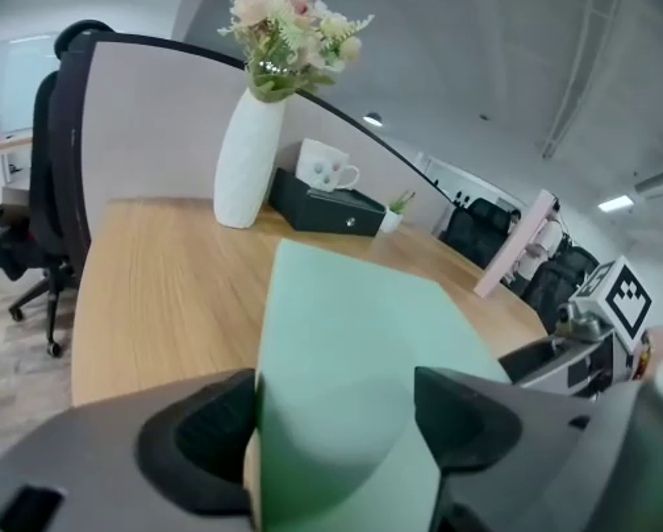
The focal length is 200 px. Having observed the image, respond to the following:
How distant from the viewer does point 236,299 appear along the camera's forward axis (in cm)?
16.8

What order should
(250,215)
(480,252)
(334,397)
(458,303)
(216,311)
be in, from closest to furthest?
1. (334,397)
2. (216,311)
3. (250,215)
4. (458,303)
5. (480,252)

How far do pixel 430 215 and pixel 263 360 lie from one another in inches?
54.63

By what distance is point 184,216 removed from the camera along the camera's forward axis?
245mm

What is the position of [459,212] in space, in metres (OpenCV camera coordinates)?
(1.013, -0.430, 1.387)

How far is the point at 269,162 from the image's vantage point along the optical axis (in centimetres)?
24.8

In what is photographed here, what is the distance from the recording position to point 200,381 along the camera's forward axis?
60 millimetres

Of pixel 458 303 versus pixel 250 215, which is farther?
pixel 458 303

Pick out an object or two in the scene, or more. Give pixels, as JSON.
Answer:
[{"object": "book", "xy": [361, 336]}]

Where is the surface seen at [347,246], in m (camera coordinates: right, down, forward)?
(0.031, -0.036, 0.374)

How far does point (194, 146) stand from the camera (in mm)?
255

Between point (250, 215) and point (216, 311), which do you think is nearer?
point (216, 311)

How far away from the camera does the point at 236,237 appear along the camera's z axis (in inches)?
9.95

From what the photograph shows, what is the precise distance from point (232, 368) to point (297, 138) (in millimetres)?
411

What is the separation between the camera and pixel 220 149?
28.1cm

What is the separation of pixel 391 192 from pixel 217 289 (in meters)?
0.719

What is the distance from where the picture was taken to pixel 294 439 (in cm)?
7.0

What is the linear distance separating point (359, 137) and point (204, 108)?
370 millimetres
